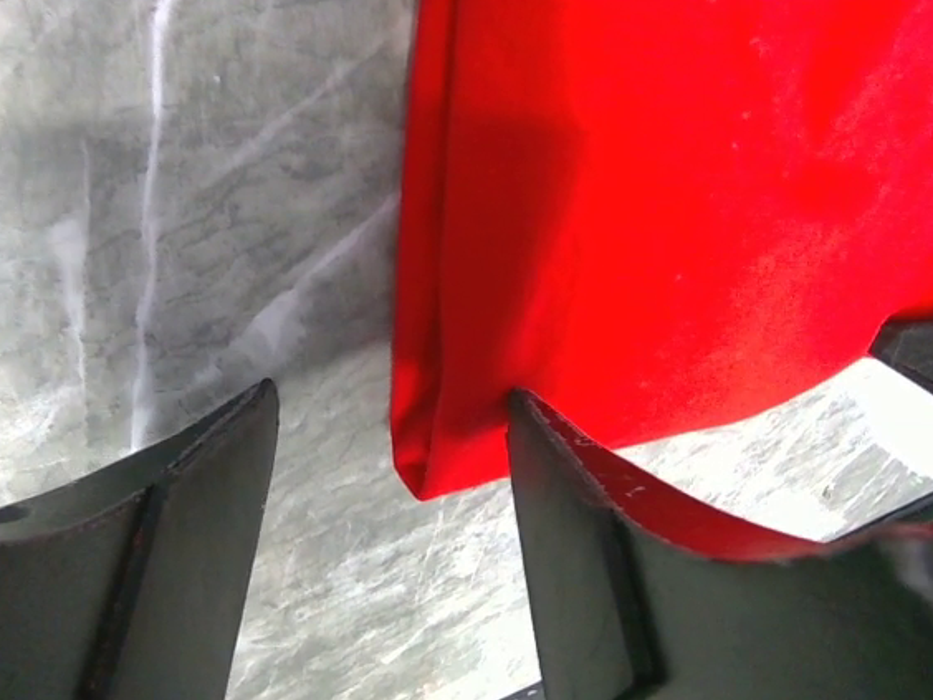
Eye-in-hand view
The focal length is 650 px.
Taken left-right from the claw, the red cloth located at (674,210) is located 2.8 inches right.
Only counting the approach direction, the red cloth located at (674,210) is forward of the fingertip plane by 1.9 inches.
